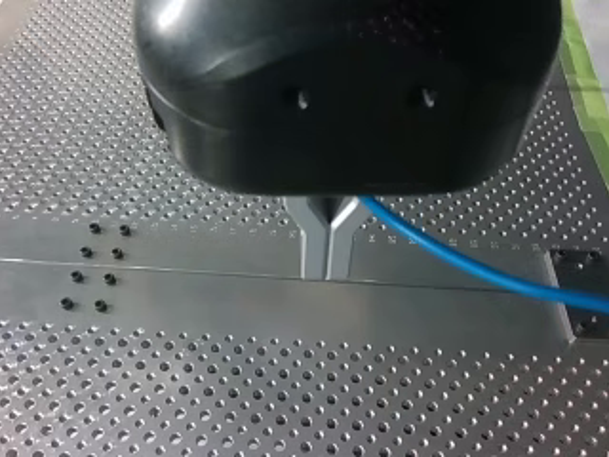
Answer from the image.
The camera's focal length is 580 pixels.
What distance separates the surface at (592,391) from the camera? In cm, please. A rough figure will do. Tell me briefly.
The range from the camera to the surface at (592,391) is 48 centimetres.
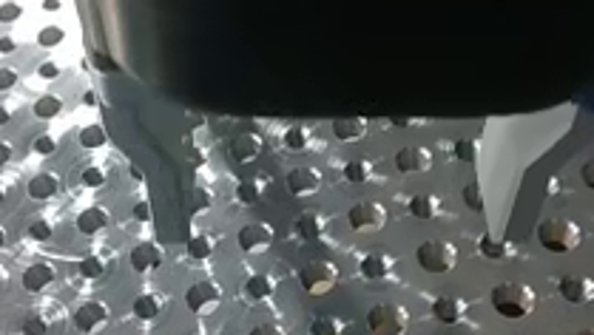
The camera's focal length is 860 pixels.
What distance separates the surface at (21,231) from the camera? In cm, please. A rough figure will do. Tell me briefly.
The range from the camera to the surface at (21,231) is 23 centimetres.
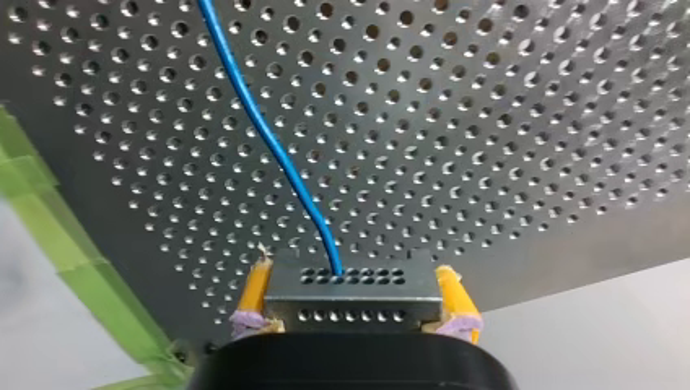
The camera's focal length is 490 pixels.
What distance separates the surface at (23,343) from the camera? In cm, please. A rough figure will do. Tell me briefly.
The range from the camera to the surface at (23,343) is 41 centimetres.
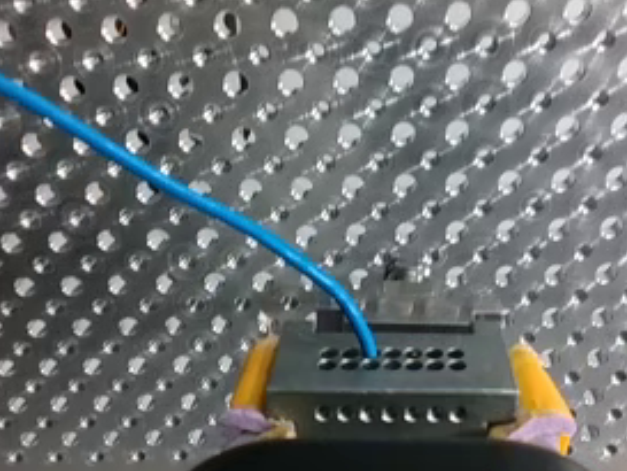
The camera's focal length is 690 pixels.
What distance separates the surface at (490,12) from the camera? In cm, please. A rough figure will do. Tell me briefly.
The range from the camera to the surface at (490,12) is 23 centimetres.
